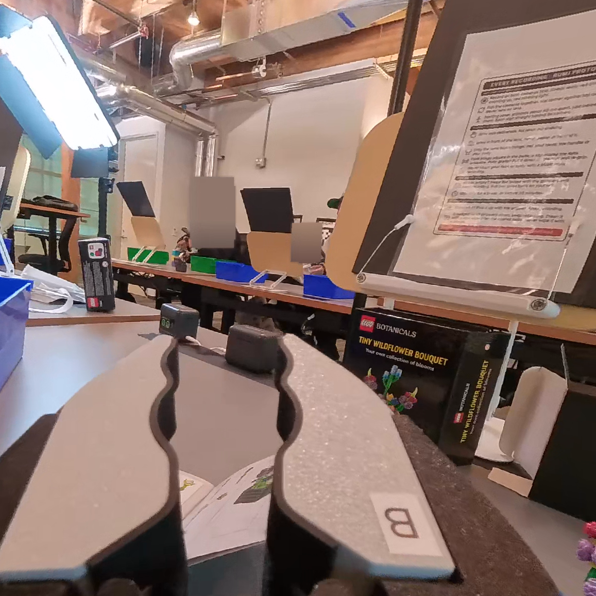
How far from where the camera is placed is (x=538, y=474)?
367mm

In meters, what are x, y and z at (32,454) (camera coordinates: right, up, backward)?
(-0.052, -0.031, -0.070)

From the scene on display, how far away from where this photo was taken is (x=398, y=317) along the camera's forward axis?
0.433 meters

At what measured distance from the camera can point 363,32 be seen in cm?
488.9

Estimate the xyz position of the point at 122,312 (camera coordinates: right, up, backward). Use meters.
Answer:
(-0.396, -0.039, -0.880)

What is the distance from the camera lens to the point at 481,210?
0.521m

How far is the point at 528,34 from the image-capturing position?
0.554 meters

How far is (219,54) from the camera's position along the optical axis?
14.032 ft

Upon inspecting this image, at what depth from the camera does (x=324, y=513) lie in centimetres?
6.8

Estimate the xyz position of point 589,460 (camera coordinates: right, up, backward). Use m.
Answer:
(0.224, -0.134, -0.349)

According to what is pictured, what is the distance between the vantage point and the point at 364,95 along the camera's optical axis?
16.994ft

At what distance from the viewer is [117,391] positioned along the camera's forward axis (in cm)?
9.1
